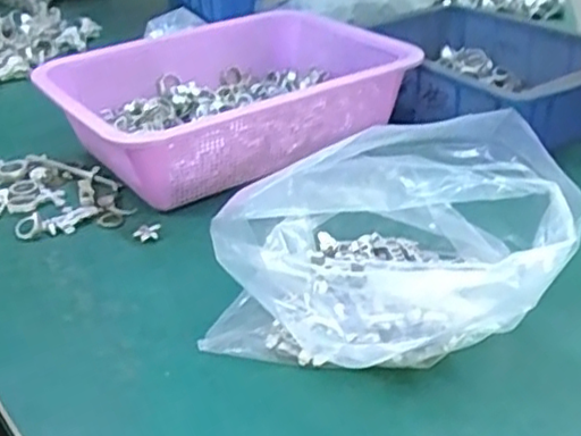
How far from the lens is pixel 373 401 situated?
1.260 feet

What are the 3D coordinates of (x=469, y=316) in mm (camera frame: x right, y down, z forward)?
(90, 49, 355)

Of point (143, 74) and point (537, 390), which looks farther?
point (143, 74)

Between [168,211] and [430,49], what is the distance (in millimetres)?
395

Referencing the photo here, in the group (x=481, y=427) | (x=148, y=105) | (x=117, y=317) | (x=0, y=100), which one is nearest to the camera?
(x=481, y=427)

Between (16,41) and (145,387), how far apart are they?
2.225 ft

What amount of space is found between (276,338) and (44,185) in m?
0.294

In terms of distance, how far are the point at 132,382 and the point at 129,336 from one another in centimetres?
4.2

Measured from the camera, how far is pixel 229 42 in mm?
741

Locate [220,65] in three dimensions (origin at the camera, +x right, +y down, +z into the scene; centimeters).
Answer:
(-7.1, -15.6, 72.2)

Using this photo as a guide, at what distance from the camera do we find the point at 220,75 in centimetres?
72.3

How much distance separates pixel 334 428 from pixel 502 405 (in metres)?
0.092

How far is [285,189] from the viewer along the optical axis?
1.368 ft

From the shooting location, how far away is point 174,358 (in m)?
0.419

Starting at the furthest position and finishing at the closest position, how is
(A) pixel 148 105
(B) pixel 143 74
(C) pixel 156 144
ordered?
(B) pixel 143 74
(A) pixel 148 105
(C) pixel 156 144

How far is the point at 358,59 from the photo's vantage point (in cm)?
64.6

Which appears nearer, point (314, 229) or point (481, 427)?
point (481, 427)

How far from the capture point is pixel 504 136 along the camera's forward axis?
0.367 metres

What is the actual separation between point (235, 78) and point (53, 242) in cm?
29.0

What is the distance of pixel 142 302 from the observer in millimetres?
469

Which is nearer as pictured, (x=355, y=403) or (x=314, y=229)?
(x=355, y=403)

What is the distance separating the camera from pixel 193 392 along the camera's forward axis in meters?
0.395

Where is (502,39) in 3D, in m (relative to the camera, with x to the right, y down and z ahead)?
(0.228, -0.192, 0.761)
